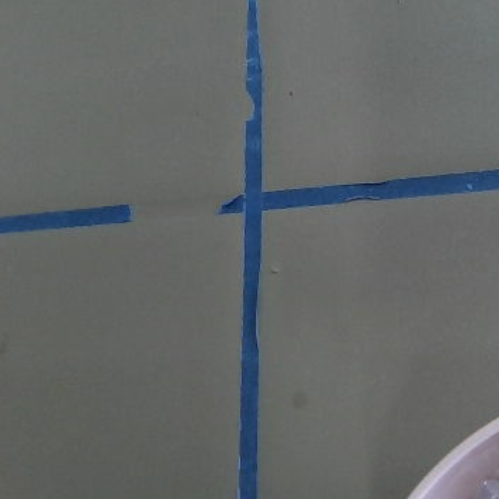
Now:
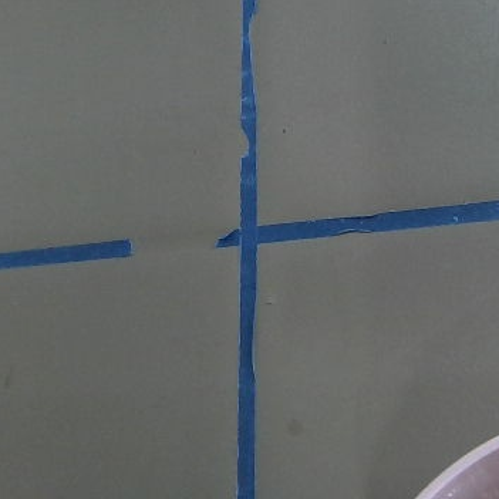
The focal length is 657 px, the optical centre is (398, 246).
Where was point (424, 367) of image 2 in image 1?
[434, 339]
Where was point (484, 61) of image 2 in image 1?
out of view
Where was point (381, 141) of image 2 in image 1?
[392, 105]
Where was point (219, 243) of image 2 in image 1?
[222, 210]
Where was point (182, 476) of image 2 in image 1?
[182, 449]
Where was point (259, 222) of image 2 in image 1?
[264, 188]
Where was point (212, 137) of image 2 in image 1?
[216, 99]
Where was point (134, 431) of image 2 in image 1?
[133, 402]
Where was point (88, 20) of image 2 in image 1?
out of view
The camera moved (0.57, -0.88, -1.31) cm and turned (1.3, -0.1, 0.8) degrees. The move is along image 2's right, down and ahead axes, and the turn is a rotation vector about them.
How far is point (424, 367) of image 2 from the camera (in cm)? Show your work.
Same point in image 1: (434, 339)
Lens distortion: small
Corrected for the turn = (434, 339) rotated by (-1.3, 0.1, -0.8) degrees = (437, 354)
Disparity in x = 437 - 424 = 13 px
Pixels from centre = 437 - 398 = 39 px
Depth = (focal length * move right - pixels from centre * move ahead) / disparity = (657 * 0.57 - 39 * (-1.31)) / 13 = (374.49 - (-51.09)) / 13 = 425.58 / 13 = 32.7 cm
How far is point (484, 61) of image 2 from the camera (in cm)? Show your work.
Same point in image 1: out of view, so can't triangulate
Depth ~ 34.9 cm
